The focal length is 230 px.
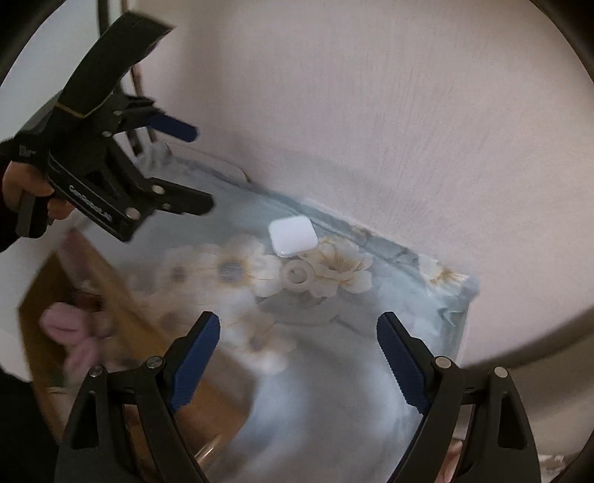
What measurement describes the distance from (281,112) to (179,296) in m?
0.252

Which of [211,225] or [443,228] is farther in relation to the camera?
[211,225]

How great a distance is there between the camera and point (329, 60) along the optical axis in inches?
5.93

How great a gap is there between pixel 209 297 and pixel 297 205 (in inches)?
6.75

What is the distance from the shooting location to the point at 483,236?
19.4 cm

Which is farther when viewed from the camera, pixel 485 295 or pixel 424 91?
pixel 485 295

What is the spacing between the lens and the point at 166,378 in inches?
2.48

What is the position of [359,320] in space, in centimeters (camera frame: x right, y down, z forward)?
(7.0, 7.8, 24.5)

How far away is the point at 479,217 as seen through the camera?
184 mm

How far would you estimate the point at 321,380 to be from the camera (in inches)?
8.16

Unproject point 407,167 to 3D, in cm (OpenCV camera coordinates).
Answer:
(11.1, -8.5, 19.9)

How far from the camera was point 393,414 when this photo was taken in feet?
0.579

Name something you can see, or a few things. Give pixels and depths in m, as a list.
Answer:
- pale wall (408, 112): 0.155 m
- floral cloth (371, 372): 0.209 m

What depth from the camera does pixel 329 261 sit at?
0.935 ft

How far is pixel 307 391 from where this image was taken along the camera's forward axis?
0.201 metres

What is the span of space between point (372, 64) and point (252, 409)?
1.121 ft

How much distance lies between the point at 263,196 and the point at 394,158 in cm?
20.5

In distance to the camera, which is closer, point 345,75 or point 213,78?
point 345,75
